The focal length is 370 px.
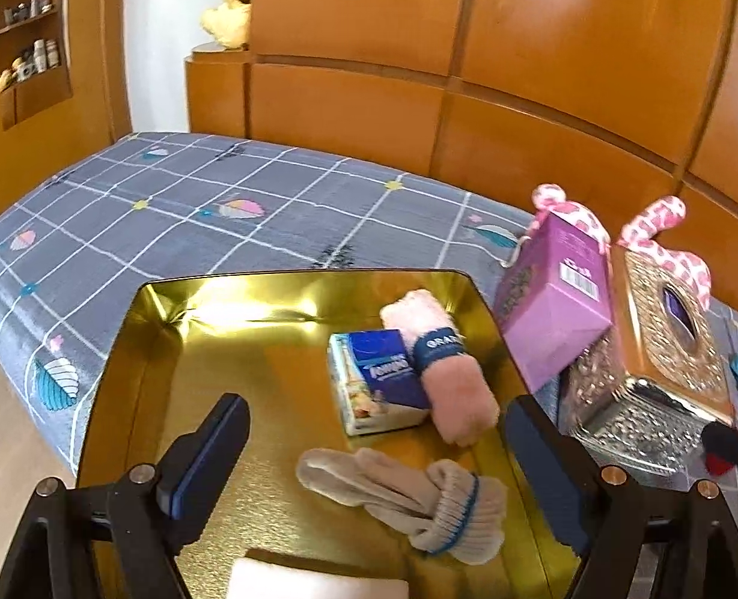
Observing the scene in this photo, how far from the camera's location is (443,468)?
0.180 meters

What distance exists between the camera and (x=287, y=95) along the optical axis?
57.8cm

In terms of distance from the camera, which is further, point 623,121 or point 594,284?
point 623,121

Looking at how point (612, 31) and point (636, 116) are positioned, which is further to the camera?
point (636, 116)

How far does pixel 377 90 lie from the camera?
51.4cm

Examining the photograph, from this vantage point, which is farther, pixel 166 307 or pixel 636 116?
pixel 636 116

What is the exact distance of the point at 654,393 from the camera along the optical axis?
0.541ft

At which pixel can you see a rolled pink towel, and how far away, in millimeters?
(452, 381), 231 millimeters

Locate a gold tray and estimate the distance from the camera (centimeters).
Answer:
(152, 357), 26.6 centimeters

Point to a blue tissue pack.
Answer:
(380, 381)

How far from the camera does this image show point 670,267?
264 millimetres

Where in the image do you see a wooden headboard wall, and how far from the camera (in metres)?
(561,56), 0.372 metres

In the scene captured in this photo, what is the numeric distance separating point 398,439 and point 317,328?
11.5cm

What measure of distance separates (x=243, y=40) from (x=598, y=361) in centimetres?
76.1

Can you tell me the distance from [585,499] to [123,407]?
0.880 ft

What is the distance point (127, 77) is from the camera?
1.290 m

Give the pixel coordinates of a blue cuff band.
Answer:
(469,512)

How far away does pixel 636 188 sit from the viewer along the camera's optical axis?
43.1 cm

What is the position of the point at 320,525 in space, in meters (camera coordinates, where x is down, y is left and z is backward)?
(0.136, 0.030, -0.191)

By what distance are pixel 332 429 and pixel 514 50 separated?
0.513 meters

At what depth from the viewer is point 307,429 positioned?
23.8 cm

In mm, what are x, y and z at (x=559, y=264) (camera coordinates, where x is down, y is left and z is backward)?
(-24, -134, -235)
